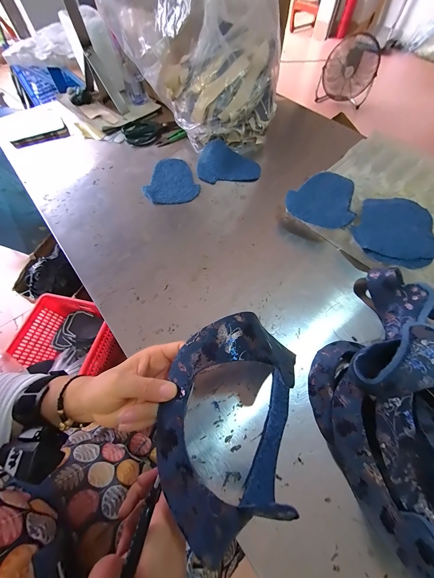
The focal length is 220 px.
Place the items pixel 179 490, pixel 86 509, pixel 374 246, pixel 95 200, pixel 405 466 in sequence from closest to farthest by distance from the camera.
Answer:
pixel 179 490 < pixel 405 466 < pixel 86 509 < pixel 374 246 < pixel 95 200

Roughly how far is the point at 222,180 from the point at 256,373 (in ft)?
1.444

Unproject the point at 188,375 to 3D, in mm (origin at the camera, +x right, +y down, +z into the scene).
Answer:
(-25, 77, 197)

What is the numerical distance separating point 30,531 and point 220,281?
353mm

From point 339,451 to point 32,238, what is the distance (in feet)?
6.264

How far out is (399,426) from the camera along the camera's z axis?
0.248 m

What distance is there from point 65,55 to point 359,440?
1477mm

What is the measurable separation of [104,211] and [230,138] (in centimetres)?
37.4

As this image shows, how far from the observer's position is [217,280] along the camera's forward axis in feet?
1.319

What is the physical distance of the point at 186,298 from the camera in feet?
1.259

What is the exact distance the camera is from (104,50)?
640mm

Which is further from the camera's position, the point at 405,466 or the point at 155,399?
the point at 405,466

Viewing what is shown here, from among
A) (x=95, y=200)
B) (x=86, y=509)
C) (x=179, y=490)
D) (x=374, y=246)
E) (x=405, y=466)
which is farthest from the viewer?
(x=95, y=200)

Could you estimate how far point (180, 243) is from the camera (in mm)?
449

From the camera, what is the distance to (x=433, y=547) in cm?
19.9

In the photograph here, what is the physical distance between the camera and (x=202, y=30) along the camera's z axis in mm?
489

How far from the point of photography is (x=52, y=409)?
232mm

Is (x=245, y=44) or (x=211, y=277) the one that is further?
(x=245, y=44)

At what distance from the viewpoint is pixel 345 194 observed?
448mm

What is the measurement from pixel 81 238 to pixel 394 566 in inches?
26.42

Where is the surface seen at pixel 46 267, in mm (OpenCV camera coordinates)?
(-905, -116, 1172)

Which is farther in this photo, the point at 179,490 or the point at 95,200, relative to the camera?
the point at 95,200

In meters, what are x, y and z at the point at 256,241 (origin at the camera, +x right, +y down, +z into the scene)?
(0.080, -0.096, 0.445)
